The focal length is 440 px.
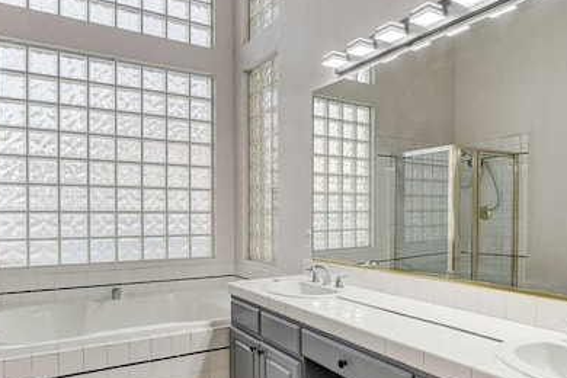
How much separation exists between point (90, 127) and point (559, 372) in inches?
125

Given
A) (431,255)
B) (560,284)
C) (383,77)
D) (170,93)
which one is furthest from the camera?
(170,93)

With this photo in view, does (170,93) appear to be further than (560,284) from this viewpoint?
Yes

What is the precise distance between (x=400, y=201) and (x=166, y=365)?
151 centimetres

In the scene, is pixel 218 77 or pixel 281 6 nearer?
pixel 281 6

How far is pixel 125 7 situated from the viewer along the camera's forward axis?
352cm

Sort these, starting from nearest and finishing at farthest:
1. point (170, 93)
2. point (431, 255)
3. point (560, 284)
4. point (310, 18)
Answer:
1. point (560, 284)
2. point (431, 255)
3. point (310, 18)
4. point (170, 93)

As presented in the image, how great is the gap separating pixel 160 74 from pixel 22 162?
1.21 meters

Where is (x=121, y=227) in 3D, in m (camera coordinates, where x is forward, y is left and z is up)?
(3.37, 1.24, -0.30)

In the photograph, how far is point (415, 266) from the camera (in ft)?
6.54

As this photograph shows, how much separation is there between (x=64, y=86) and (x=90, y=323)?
1.70 m

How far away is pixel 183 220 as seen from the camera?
3.63m

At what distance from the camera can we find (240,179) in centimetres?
375

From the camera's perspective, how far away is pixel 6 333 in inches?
106

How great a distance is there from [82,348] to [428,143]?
193 centimetres

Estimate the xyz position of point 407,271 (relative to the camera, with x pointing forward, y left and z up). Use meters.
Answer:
(2.03, -0.58, -0.39)

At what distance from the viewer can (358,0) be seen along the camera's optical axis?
2.42 meters

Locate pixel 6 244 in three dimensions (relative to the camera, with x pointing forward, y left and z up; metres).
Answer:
(2.99, 1.88, -0.39)

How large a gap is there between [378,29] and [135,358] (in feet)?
6.77

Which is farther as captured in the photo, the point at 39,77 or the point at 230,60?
the point at 230,60

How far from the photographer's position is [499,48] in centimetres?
169

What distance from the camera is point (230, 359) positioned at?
249 cm

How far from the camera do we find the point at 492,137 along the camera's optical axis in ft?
5.52
